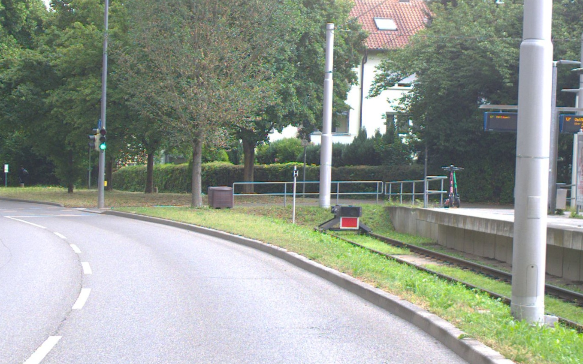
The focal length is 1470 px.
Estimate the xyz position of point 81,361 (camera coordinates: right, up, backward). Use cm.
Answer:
(-174, -147, -1209)

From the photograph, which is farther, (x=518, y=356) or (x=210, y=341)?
(x=210, y=341)

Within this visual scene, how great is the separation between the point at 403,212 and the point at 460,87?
11.3 m

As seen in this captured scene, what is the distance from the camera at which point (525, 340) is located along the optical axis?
12399 mm

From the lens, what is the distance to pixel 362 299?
18.5 m

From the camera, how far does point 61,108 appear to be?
2597 inches

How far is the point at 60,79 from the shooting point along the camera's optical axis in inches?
2603

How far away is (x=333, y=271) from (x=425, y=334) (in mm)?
7682

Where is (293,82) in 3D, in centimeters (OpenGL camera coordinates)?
(8, 344, -5120)

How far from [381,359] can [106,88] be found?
50040 mm

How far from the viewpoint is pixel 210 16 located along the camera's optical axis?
1941 inches

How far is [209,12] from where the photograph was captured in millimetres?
49277

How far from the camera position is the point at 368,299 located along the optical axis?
59.9 feet

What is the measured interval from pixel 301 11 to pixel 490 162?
14786 millimetres

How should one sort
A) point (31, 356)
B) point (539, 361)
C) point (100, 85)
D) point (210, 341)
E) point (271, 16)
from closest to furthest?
1. point (539, 361)
2. point (31, 356)
3. point (210, 341)
4. point (271, 16)
5. point (100, 85)

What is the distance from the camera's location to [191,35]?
153 ft

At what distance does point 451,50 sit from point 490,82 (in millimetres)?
2251

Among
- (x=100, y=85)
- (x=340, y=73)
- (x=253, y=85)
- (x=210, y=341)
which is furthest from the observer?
(x=100, y=85)

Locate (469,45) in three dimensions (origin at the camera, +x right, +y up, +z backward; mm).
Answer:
(7279, 5549, -60239)

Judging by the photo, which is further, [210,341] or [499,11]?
[499,11]

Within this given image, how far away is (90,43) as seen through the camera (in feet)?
206

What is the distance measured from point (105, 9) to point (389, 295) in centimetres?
5042

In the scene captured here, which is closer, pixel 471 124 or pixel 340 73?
pixel 340 73
